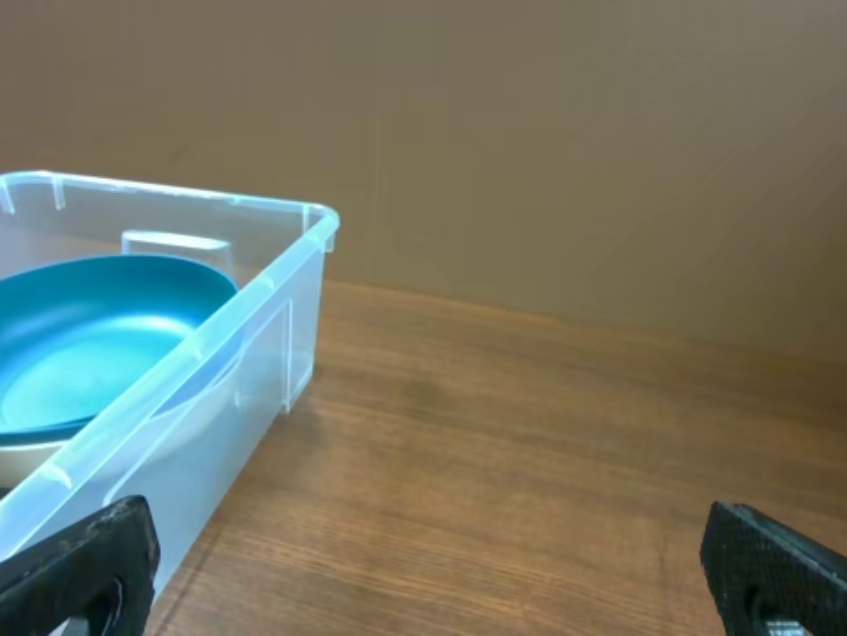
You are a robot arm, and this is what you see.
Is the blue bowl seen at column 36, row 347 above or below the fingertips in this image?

above

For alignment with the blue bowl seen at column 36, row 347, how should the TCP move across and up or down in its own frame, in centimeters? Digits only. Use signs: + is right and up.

-29.2, -11.6

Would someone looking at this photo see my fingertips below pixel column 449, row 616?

no

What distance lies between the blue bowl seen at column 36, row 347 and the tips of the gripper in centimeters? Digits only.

42.3

